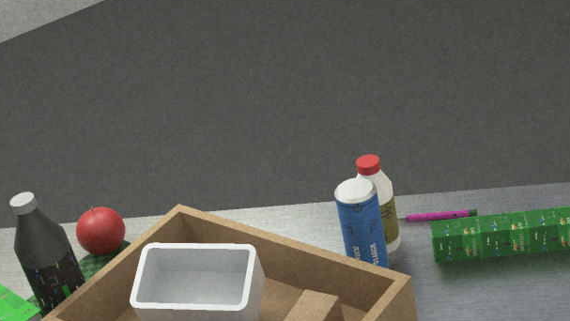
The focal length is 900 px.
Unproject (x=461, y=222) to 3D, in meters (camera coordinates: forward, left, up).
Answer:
(1.166, -0.230, -0.081)

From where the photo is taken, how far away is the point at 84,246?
130.3 centimetres

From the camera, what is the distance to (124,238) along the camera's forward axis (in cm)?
135.8

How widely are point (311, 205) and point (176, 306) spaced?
34.2cm

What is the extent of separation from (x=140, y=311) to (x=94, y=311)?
0.12m

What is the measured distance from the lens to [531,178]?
2.39 meters

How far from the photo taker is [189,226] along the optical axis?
125.9 centimetres

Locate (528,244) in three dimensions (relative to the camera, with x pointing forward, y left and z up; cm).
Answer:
(114.6, -31.2, -10.8)

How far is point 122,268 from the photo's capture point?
46.74 inches

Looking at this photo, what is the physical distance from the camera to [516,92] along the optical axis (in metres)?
2.78

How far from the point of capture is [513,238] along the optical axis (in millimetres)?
1143

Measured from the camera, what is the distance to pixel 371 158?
1164 mm

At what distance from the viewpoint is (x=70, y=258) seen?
1.14 meters

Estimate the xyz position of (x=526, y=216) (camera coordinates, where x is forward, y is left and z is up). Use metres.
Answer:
(1.152, -0.311, -0.072)
